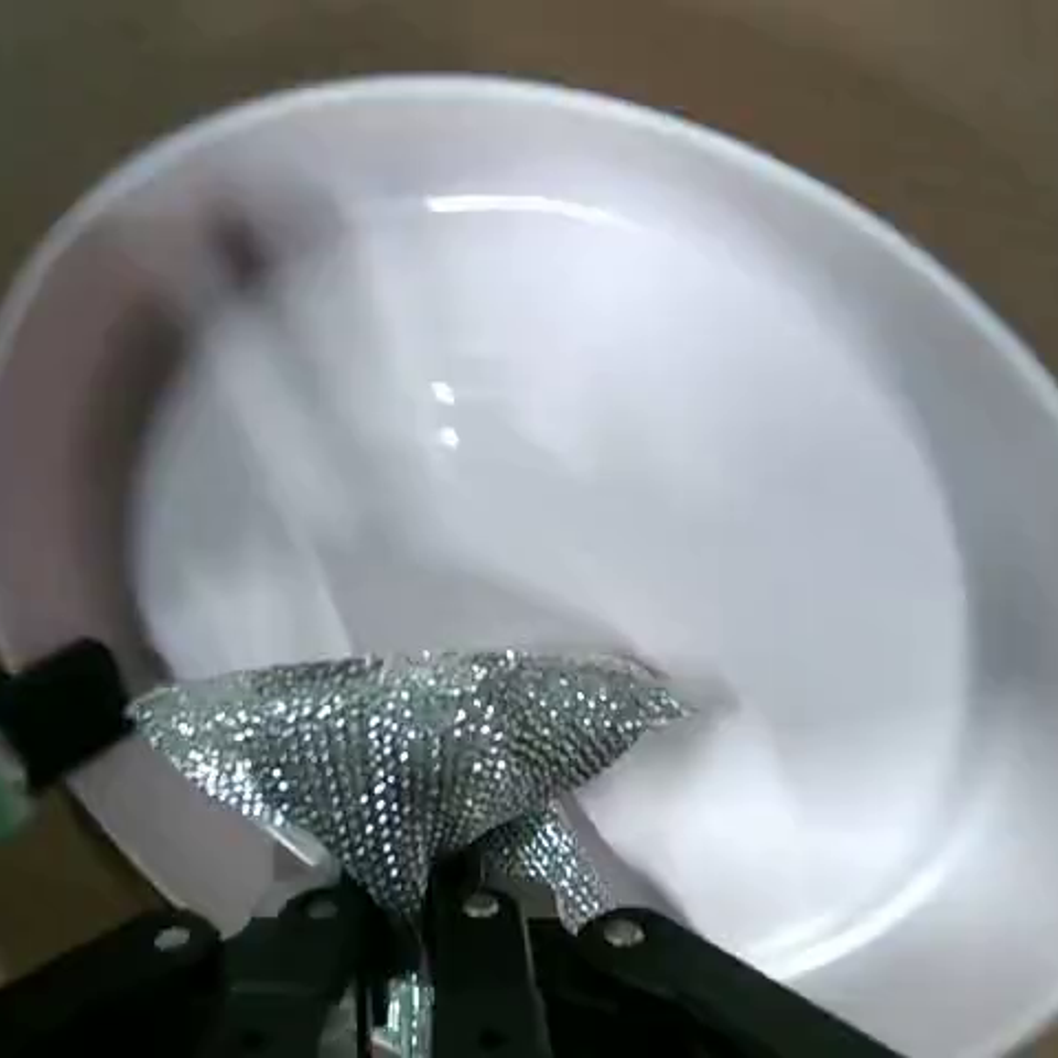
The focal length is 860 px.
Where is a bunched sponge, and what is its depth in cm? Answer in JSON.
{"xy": [406, 748], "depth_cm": 12.0}
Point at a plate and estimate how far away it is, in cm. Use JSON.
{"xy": [651, 466], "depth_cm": 12.4}
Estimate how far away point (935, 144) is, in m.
0.096
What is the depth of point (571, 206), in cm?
11.2
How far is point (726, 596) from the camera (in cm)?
13.0
